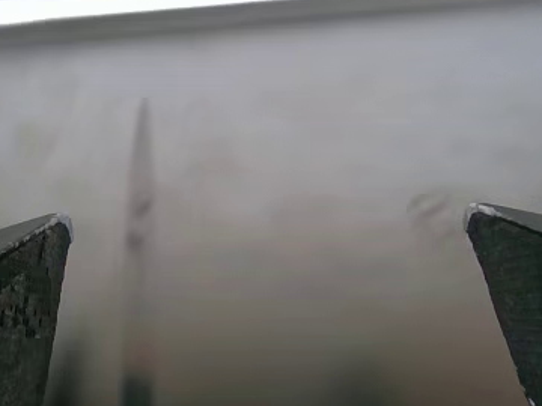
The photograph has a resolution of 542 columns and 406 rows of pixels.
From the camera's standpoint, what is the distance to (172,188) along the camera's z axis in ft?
0.46

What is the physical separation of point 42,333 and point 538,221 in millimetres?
75

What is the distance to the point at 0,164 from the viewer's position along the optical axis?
0.13 meters

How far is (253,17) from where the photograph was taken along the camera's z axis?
0.566 feet

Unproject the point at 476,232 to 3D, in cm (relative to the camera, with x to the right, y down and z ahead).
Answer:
(3.5, 0.5, 10.6)

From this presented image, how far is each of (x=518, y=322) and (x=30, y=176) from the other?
102mm

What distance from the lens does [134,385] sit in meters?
0.10

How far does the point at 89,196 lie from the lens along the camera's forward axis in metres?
0.13

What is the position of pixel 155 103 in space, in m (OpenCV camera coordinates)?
(-0.031, -0.027, 0.156)

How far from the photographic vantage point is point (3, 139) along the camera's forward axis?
0.14 metres

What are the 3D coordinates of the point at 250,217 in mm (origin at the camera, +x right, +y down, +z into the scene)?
(-5, 3, 139)

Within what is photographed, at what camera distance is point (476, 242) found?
106mm

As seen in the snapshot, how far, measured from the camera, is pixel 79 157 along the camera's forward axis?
13.9 centimetres

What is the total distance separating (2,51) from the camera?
0.15m
